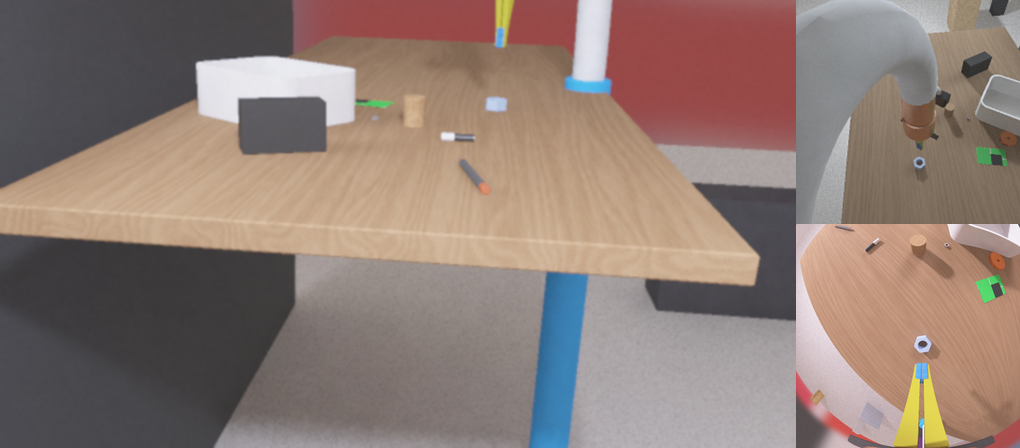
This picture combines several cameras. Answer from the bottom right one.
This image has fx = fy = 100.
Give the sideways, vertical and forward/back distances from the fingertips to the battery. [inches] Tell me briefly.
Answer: 4.7 in to the left, 9.2 in up and 4.1 in forward, relative to the hand.
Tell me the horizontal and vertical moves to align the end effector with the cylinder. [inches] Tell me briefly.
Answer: Slide 0.3 in to the left and 7.6 in up.
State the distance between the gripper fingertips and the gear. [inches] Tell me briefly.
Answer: The fingertips are 11.8 in from the gear.
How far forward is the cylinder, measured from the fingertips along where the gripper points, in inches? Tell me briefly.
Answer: It's 2.7 in.
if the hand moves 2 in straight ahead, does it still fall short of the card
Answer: yep
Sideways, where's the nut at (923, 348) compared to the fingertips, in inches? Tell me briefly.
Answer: Looks like 0.2 in to the right.
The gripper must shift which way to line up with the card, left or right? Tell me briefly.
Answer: Right, as far as I can tell.
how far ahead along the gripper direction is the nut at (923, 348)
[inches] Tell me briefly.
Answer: About 3.7 in, forward only.
